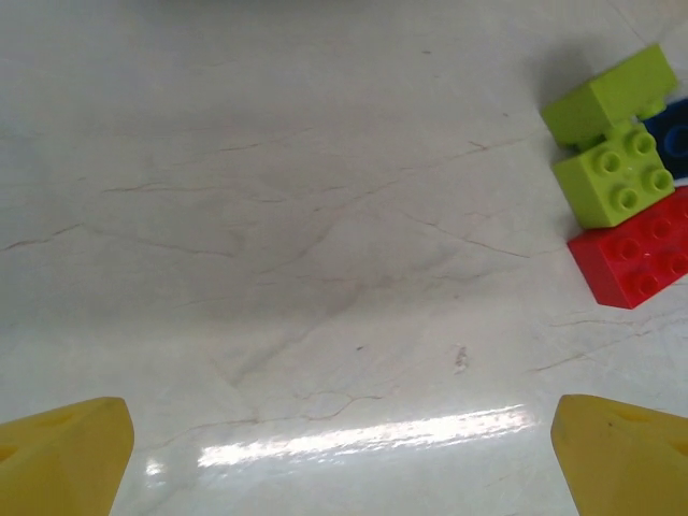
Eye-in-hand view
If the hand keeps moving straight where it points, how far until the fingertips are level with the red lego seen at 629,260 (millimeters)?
about 80 millimeters
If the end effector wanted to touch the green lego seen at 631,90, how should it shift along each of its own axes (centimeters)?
right: 10.7 centimeters; up: 6.1 centimeters; forward: 9.7 centimeters
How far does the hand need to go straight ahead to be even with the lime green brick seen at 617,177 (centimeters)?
about 9.5 centimeters
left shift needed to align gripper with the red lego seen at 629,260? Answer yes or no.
no
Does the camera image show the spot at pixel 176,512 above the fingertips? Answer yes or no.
no
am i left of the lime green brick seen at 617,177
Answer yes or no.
yes
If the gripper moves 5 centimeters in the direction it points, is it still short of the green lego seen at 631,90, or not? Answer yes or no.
yes
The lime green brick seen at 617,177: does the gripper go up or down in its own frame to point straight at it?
up
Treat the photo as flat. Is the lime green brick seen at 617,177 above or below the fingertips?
above
